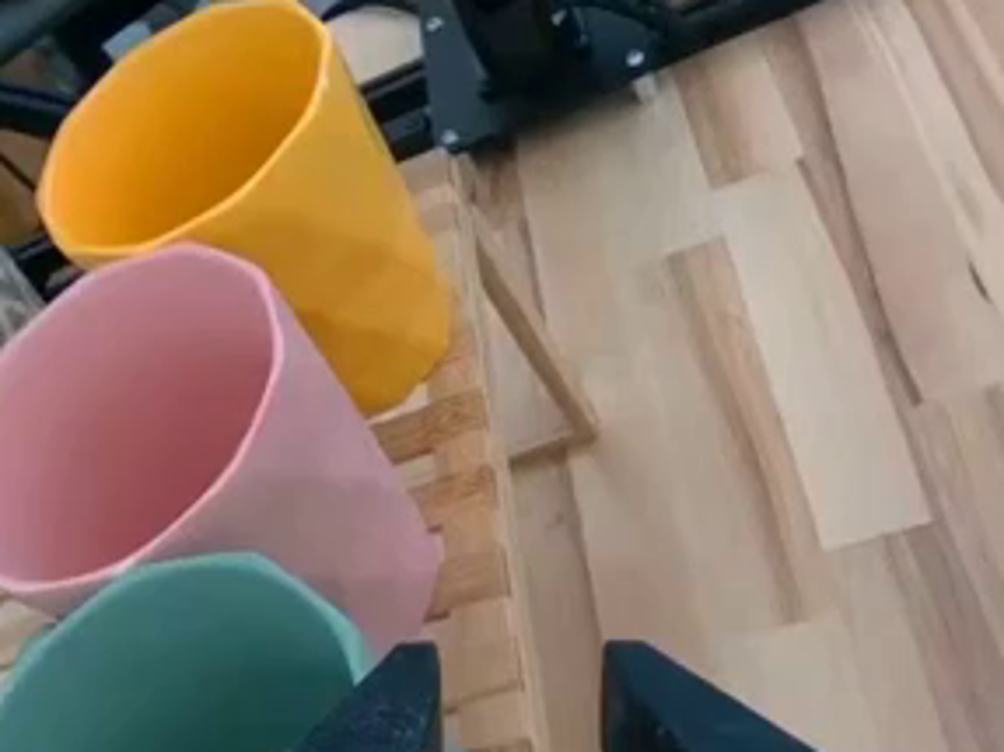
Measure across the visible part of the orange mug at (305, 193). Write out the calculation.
Real size ≈ 10.7 cm
Endpoints: (97, 84), (437, 263)
Size in pixels = √((437 - 97)² + (263 - 84)²) = 384 px
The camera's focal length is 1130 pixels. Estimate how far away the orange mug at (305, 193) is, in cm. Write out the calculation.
Depth = focal length × real size / size in pixels = 1130 × 10.7 / 384 = 31.5 cm
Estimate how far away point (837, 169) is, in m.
0.53
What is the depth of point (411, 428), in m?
0.34
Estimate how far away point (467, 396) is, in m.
0.33
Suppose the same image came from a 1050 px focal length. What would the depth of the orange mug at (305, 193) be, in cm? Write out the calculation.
Depth = focal length × real size / size in pixels = 1050 × 10.7 / 384 = 29.3 cm
